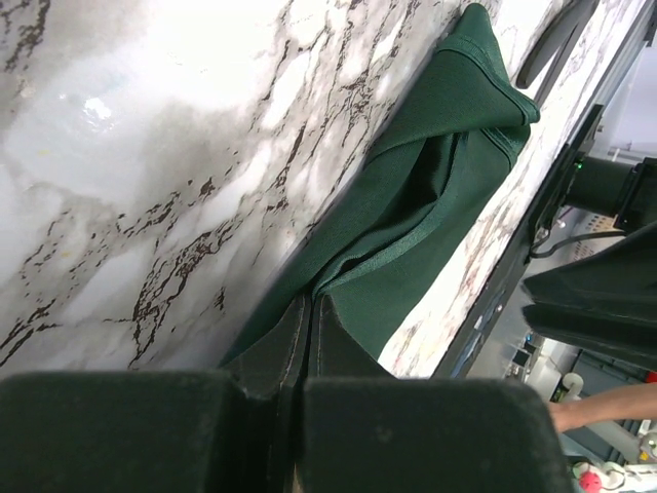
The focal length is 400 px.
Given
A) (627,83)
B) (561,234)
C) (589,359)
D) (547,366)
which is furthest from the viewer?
(589,359)

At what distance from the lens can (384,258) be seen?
16.3 centimetres

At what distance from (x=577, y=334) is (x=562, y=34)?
0.218 metres

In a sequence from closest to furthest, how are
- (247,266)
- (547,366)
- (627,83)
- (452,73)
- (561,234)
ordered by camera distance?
1. (247,266)
2. (452,73)
3. (561,234)
4. (627,83)
5. (547,366)

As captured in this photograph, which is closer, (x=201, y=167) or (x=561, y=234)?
(x=201, y=167)

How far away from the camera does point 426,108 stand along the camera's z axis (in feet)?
0.520

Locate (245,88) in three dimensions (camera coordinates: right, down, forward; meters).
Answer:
(-0.021, -0.041, 0.101)

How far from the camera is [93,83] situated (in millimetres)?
75

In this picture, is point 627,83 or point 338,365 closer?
point 338,365

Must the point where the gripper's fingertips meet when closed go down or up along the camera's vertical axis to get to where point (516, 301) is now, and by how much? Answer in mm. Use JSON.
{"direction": "down", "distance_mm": 54}

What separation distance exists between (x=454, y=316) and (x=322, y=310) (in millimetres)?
257

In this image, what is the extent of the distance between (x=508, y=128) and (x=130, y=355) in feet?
0.638

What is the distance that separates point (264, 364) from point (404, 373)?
0.778ft

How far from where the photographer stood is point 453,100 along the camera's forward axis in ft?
0.538

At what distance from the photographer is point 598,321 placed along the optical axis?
13.9 cm

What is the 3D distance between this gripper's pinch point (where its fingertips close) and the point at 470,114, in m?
0.104

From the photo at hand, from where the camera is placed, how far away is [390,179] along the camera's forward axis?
0.159 m

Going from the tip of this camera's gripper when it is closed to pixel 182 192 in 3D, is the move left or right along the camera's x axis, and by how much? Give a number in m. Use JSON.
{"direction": "left", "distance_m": 0.030}

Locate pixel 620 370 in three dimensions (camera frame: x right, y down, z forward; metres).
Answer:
(1.479, 0.607, 2.032)

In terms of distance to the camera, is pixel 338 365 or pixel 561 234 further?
pixel 561 234

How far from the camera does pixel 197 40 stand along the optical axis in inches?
3.41

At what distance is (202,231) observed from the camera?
0.107 meters

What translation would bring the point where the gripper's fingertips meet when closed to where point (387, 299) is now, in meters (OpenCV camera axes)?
(0.034, 0.005, 0.051)

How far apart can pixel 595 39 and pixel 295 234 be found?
390 millimetres

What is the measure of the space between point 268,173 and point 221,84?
0.095ft

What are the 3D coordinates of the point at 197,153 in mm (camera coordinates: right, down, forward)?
(-32, -24, 97)

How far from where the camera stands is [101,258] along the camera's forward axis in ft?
0.289
